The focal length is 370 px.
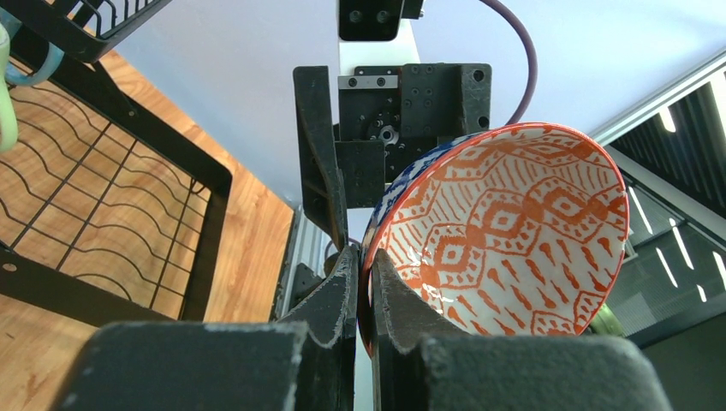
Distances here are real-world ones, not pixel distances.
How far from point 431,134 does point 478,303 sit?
5.11 inches

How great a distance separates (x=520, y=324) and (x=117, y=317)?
0.336 meters

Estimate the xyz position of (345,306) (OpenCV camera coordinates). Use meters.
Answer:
(-0.006, 0.023, 0.086)

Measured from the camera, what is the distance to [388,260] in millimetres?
122

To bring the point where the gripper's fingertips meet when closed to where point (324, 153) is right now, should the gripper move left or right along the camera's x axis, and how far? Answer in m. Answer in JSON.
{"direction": "left", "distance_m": 0.026}

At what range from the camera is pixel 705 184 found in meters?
3.494

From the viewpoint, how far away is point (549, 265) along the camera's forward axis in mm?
178

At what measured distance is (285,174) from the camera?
2.760ft

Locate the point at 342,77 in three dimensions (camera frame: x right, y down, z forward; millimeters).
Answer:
(-19, -91, 257)

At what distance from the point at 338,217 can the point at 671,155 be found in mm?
4715

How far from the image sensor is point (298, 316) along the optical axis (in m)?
0.079

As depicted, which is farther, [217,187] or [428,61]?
[428,61]

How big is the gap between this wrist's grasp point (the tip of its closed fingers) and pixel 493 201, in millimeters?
71

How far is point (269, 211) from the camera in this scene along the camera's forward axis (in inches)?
28.74

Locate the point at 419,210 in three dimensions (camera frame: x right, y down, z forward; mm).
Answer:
(23, 0, 173)

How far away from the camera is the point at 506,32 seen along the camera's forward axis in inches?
27.19

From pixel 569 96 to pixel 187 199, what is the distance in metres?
0.747

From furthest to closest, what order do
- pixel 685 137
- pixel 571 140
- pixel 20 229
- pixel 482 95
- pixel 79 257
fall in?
1. pixel 685 137
2. pixel 79 257
3. pixel 20 229
4. pixel 482 95
5. pixel 571 140

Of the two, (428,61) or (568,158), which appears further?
(428,61)

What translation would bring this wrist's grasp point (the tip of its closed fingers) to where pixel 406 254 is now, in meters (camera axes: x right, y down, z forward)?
(0.019, 0.004, 0.027)

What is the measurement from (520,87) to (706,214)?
4.196m

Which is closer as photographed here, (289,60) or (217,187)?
(217,187)

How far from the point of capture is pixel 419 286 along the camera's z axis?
0.179 meters

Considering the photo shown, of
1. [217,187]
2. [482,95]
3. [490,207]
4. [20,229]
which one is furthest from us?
[217,187]

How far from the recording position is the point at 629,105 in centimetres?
77.8

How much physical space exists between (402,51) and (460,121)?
0.222ft

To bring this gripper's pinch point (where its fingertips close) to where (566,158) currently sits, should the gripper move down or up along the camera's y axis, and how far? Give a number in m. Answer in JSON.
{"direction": "up", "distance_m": 0.038}
